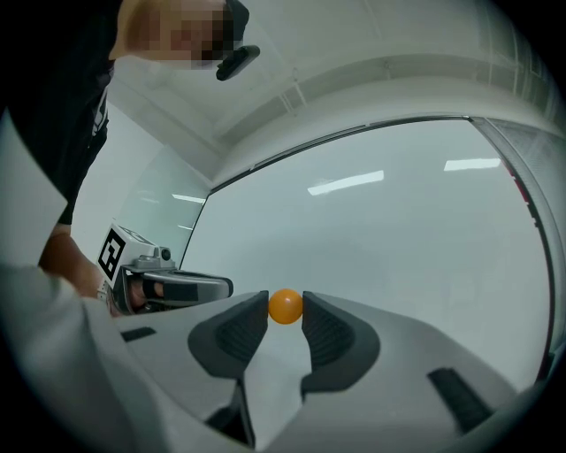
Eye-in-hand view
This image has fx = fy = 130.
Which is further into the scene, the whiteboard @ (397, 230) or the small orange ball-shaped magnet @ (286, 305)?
whiteboard
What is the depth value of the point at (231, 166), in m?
1.759
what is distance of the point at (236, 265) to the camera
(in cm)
34.5
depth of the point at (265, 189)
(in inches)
16.5
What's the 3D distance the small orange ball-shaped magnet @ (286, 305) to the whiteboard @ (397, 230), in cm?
20.1
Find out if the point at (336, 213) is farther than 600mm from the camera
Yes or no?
no
